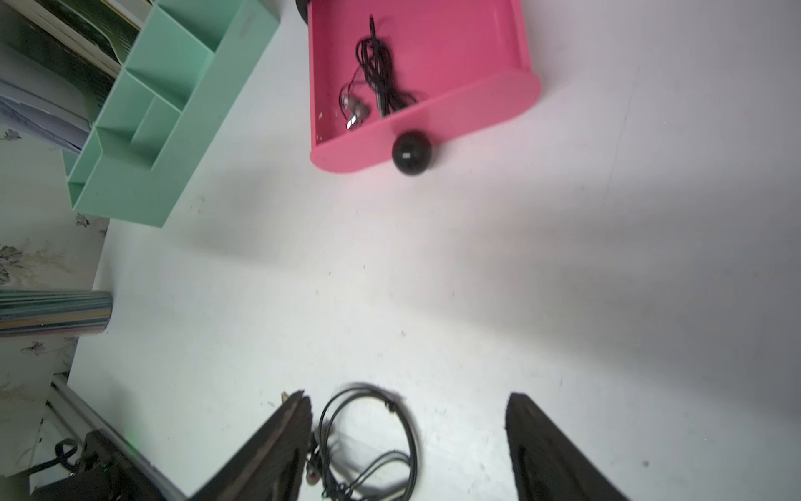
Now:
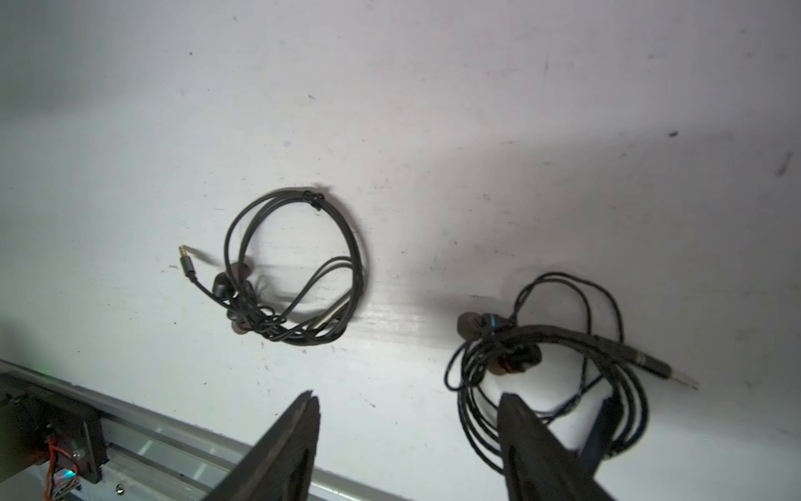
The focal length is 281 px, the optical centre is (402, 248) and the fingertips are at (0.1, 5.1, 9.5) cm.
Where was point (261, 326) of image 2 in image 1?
[332, 493]
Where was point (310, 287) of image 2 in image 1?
[375, 469]
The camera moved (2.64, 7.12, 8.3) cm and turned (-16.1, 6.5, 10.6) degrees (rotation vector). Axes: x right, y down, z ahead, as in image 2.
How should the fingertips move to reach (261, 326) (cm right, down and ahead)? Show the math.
Match in image 1: (332, 493)
Lens distortion: small
With the camera's turn undone = (332, 493) rotated by (16.1, -6.5, -10.6) degrees = (346, 392)
Disparity in x = 346 - 261 = 85 px
Pixels from centre = 346 - 402 = -56 px
Depth = (focal length * move right - pixels from centre * move ahead) / disparity = (281 * 2.64 - (-56) * 8.3) / 85 = (741.84 - (-464.8)) / 85 = 1206.64 / 85 = 14.2 cm
Right of the camera ≈ -7.2 cm
Down from the camera ≈ 3.7 cm
From the fingertips = (right, down, depth) - fingertips = (-7.2, 3.7, 14.2) - (0.1, 5.1, 9.5) = (-7.3, -1.4, 4.7) cm
Would the fingertips close on that exact spot? no
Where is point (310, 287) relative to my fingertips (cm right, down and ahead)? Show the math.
Match in image 1: (375, 469)
Lens distortion: small, but non-square pixels can throw off triangulation
Depth ≈ 15.0 cm
Right of the camera ≈ -4.9 cm
Down from the camera ≈ 1.9 cm
From the fingertips = (right, down, depth) - fingertips = (-4.9, 1.9, 15.0) - (0.1, 5.1, 9.5) = (-5.0, -3.2, 5.5) cm
Would the fingertips close on that exact spot? no
